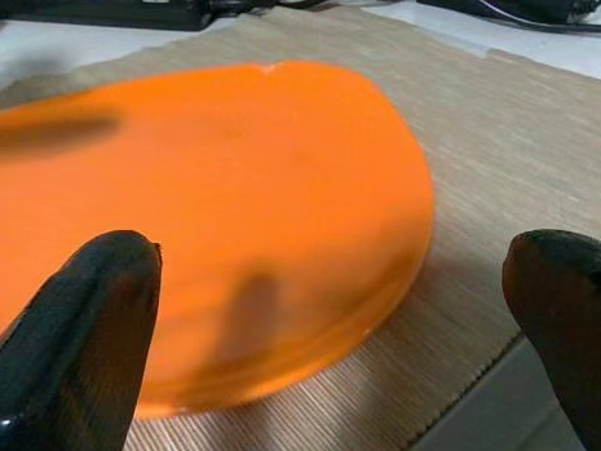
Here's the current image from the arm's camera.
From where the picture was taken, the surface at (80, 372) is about 64 mm away.
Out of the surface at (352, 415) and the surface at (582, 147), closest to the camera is the surface at (352, 415).
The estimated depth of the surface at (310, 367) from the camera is 151 mm.
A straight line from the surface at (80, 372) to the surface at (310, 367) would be 94 mm long.
